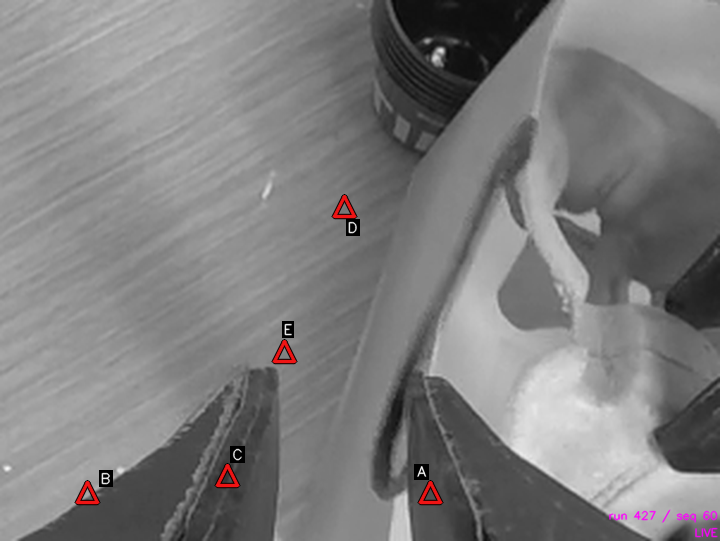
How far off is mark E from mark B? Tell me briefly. It's about 122mm.
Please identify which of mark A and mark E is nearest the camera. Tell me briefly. The nearer one is mark A.
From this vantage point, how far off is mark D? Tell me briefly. 493mm or so.
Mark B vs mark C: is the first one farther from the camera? yes
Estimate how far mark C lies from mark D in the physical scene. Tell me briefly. It comes to 401mm.
